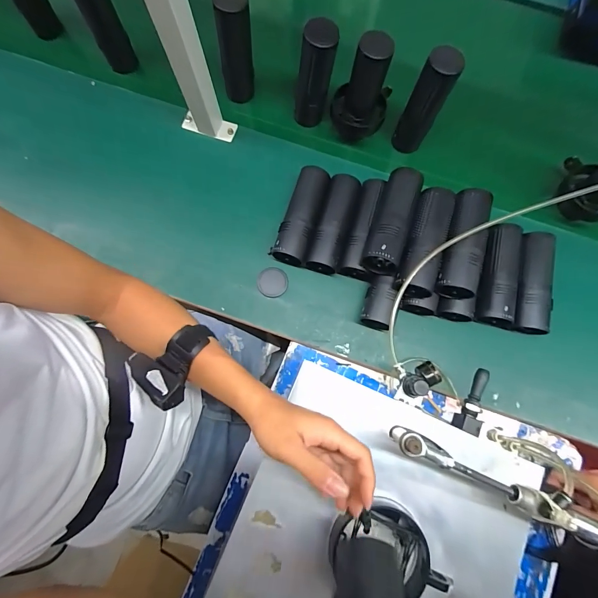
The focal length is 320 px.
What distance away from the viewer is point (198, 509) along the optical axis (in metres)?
0.498

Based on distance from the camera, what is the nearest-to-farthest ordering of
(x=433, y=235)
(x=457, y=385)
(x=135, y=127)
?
(x=433, y=235), (x=457, y=385), (x=135, y=127)

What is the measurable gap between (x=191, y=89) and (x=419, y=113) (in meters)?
0.379

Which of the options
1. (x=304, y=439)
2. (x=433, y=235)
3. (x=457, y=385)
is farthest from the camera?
(x=457, y=385)

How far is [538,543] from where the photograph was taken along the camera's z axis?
19.22 inches

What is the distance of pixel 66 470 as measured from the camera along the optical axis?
0.300 meters

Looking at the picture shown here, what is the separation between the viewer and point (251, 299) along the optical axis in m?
0.543

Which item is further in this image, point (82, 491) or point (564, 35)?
point (564, 35)

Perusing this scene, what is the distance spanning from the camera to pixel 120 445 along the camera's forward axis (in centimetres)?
35.9

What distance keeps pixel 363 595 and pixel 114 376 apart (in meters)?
0.322

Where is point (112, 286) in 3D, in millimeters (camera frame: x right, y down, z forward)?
(-210, -14, 360)

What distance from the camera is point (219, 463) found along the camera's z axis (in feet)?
1.723

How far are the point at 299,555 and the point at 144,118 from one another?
2.494ft

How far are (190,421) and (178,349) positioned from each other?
0.155 m

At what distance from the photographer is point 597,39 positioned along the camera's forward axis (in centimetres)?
64.6

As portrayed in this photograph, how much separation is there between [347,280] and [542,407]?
377mm

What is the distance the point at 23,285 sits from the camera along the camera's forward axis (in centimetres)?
28.2

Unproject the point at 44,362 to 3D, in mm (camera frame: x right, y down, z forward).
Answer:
(-224, 56, 281)

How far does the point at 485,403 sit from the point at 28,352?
60.4cm

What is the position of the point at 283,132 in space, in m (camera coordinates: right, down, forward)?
(-0.031, -0.323, 0.621)

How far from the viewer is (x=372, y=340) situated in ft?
1.743

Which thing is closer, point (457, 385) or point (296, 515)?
point (296, 515)

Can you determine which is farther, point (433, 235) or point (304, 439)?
point (433, 235)
